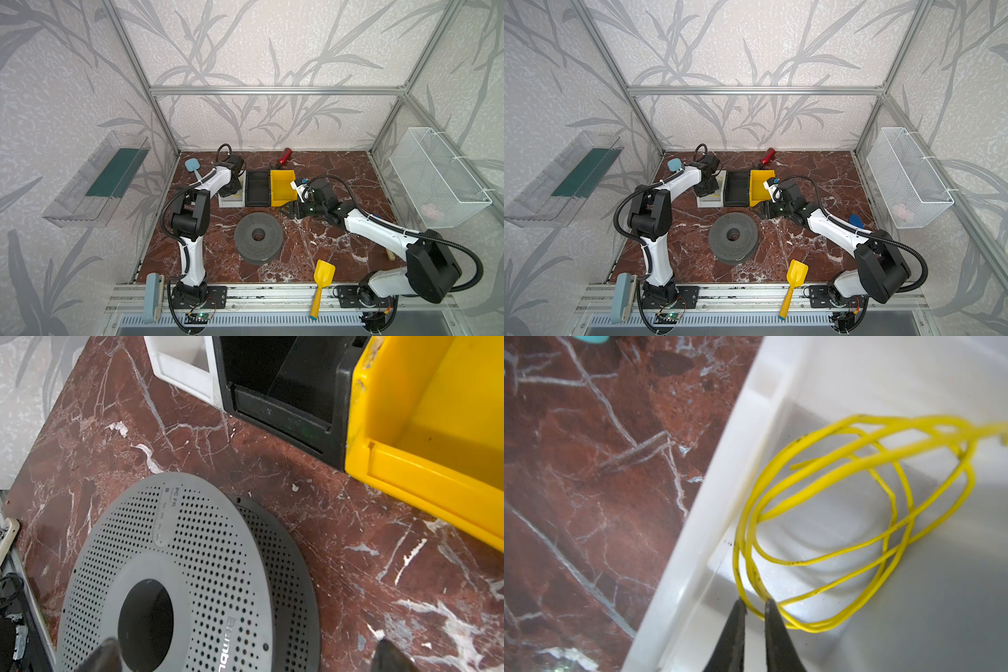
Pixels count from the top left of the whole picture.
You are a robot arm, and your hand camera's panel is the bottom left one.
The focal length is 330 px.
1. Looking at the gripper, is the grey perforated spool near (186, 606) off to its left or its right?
left
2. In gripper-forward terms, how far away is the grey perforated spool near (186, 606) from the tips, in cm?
8.6
